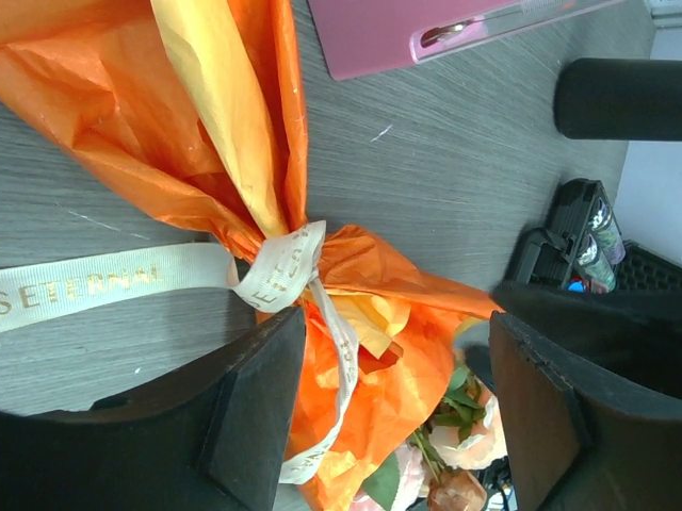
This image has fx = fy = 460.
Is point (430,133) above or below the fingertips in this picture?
Above
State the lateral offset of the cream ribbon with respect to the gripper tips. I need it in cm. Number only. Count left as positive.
+16
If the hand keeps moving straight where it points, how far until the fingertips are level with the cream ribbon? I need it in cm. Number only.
3
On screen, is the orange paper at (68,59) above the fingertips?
Yes
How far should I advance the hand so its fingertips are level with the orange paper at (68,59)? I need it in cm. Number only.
8
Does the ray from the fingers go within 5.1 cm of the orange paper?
No
